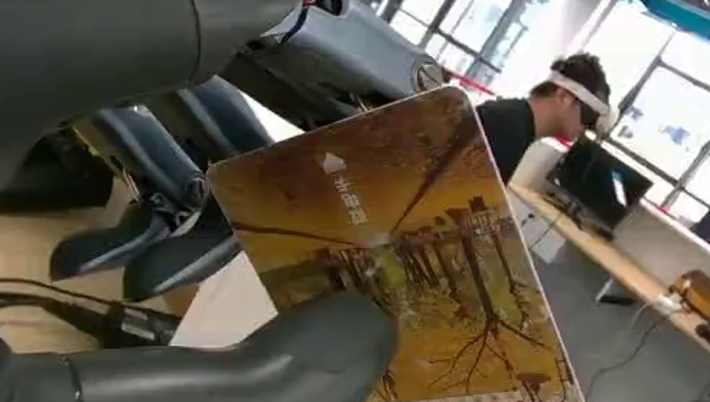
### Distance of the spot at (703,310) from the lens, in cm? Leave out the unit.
228.1

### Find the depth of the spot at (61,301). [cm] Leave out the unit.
58.8

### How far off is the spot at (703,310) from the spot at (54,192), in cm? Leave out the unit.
230.9

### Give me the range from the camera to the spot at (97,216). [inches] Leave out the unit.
30.2

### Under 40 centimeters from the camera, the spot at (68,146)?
No

